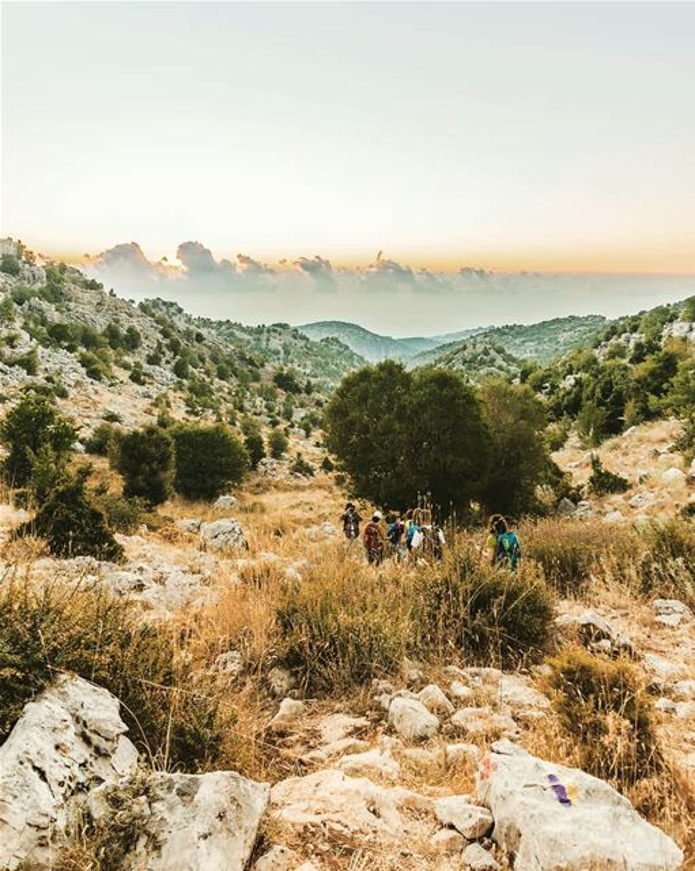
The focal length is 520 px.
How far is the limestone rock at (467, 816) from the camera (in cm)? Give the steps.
Opposite edges: (435, 801), (491, 833)
True span ≈ 33.6 cm
Span in the image = √((491 - 435)² + (833 - 801)²) = 64 px
Distance = focal length · true span / span in the image = 520 · 33.6 / 64 = 273.0 cm
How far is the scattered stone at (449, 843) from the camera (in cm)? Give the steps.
Opposite edges: (430, 842), (467, 842)
True span ≈ 18.3 cm
Span in the image = 467 - 430 = 37 px
Distance = focal length · true span / span in the image = 520 · 18.3 / 37 = 257.2 cm
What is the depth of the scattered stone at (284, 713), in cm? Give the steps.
Opposite edges: (296, 699), (277, 734)
True span ≈ 32.6 cm
Span in the image = √((296 - 277)² + (734 - 699)²) = 40 px
Distance = focal length · true span / span in the image = 520 · 32.6 / 40 = 423.8 cm
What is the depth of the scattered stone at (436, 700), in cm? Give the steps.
Opposite edges: (424, 687), (450, 716)
True span ≈ 31.3 cm
Span in the image = √((450 - 424)² + (716 - 687)²) = 39 px
Distance = focal length · true span / span in the image = 520 · 31.3 / 39 = 417.3 cm
